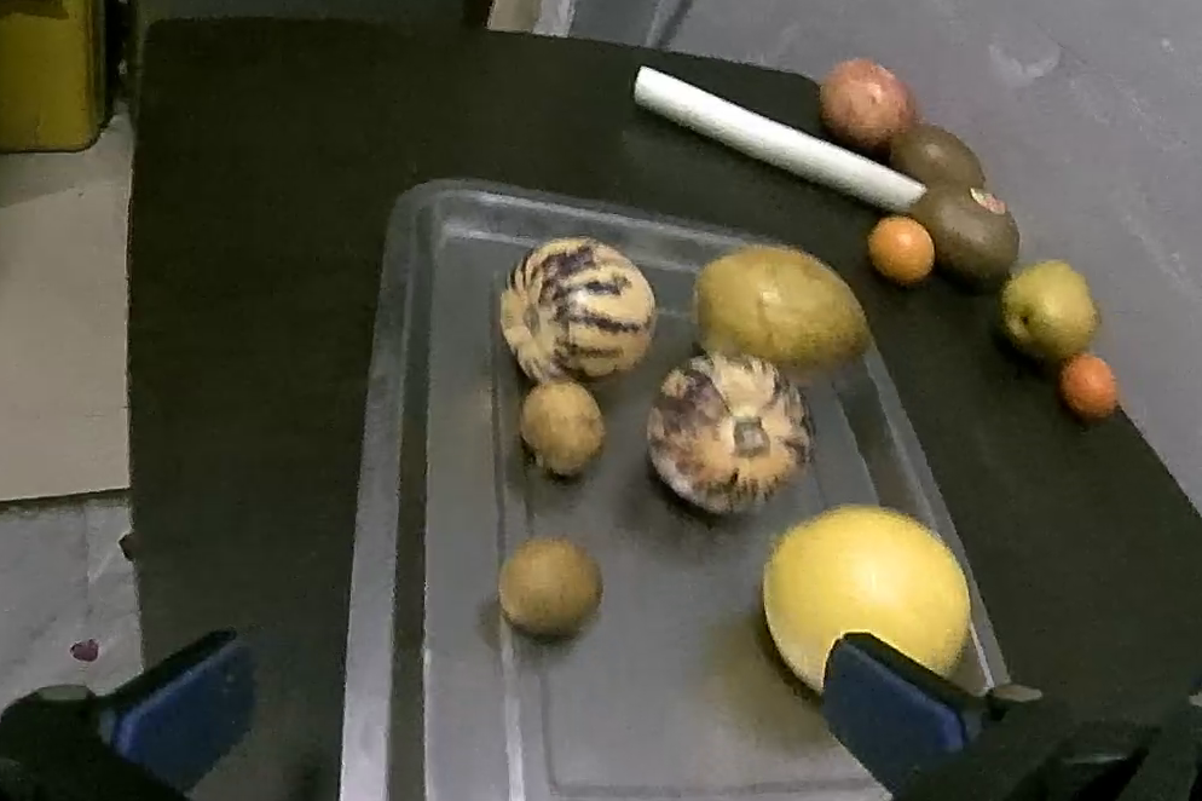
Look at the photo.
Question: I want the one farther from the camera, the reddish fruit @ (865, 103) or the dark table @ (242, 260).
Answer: reddish fruit

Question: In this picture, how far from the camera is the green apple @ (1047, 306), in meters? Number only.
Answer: 0.393

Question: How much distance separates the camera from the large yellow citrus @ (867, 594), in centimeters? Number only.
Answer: 22.8

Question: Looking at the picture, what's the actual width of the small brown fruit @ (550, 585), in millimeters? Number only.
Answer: 28

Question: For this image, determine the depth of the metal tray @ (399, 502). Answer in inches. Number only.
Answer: 10.3

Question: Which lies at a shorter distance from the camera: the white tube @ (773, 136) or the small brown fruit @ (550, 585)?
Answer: small brown fruit

